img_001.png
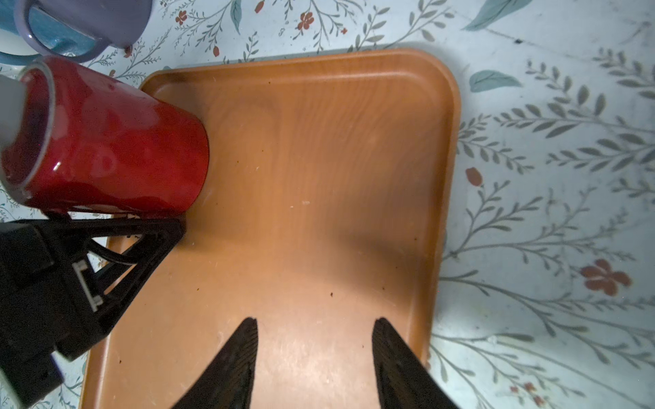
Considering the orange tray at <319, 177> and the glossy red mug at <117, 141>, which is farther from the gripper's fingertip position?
the glossy red mug

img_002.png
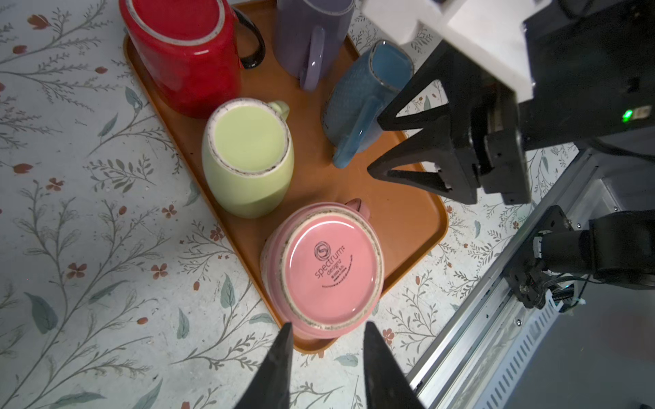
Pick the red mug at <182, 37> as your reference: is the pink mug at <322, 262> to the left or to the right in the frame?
right

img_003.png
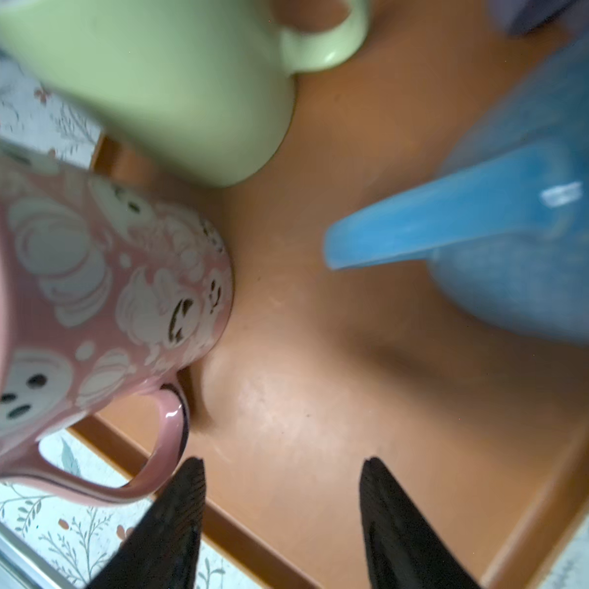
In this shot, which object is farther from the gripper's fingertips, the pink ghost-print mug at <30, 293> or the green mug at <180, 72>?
the green mug

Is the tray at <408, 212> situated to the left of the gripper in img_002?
no

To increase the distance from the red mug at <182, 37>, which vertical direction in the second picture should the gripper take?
down

